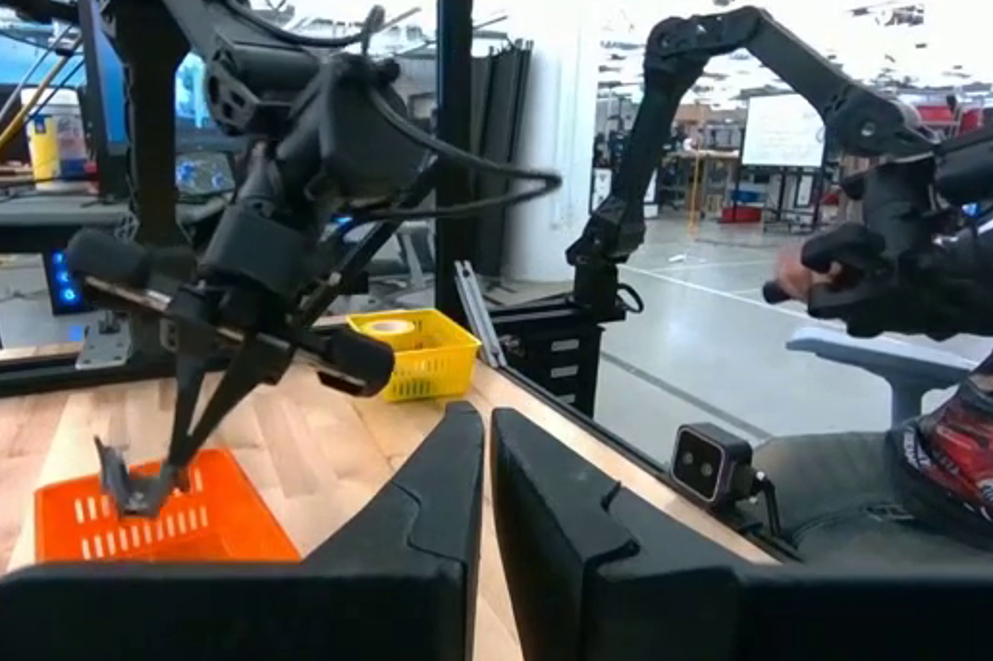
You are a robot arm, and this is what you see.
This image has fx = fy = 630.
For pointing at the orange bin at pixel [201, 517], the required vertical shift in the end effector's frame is down.
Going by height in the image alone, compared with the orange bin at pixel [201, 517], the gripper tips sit higher.
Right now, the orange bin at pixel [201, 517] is 13.6 in from the gripper tips.
